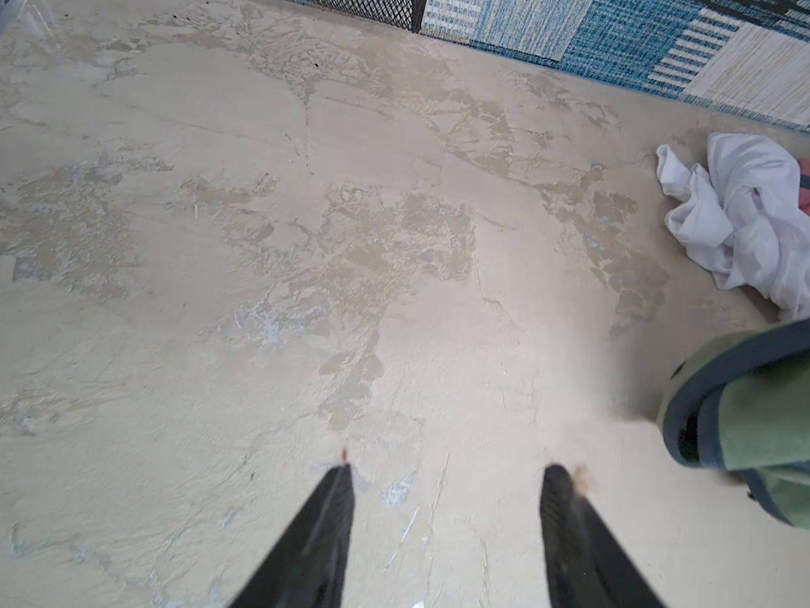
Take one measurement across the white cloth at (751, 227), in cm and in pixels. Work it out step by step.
True size ≈ 14.2 cm
Edge pixels: (689, 257), (798, 205)
Apparent size = sqrt((798 - 689)^2 + (257 - 205)^2) = 121 px
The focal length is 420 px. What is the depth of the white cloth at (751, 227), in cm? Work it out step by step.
Distance from the camera = focal length * true size / apparent size = 420 * 14.2 / 121 = 49.3 cm
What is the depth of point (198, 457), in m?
0.28
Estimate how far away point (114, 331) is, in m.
0.29
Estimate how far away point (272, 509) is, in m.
0.27
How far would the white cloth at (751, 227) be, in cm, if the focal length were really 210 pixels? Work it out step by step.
Distance from the camera = focal length * true size / apparent size = 210 * 14.2 / 121 = 24.6 cm
